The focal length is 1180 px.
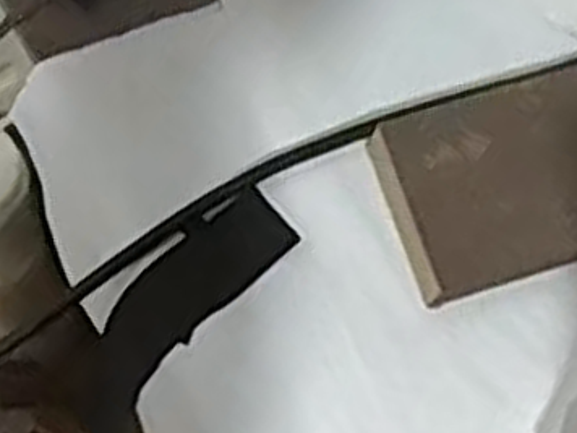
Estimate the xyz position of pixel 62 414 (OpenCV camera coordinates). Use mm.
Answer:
(-216, 189, 1129)

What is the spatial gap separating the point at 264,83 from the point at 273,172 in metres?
0.056

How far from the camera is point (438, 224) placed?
44.0cm

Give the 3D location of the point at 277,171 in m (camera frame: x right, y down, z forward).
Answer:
(-0.004, -0.018, 0.456)

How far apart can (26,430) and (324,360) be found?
2.446ft

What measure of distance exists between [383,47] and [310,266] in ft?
0.364

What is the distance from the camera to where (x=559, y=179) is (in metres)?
0.455

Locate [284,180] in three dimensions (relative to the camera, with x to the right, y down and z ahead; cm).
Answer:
(-0.2, -1.4, 46.0)

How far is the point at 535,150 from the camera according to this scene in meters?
0.456

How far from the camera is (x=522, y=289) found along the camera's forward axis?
466 millimetres

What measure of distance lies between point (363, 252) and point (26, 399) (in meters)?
0.742

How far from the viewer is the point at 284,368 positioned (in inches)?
17.54

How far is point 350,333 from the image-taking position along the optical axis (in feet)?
1.480

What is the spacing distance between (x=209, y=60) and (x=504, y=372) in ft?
0.556

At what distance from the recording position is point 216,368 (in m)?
0.445

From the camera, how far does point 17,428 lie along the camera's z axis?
1.127m

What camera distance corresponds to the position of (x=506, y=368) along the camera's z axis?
0.456 m
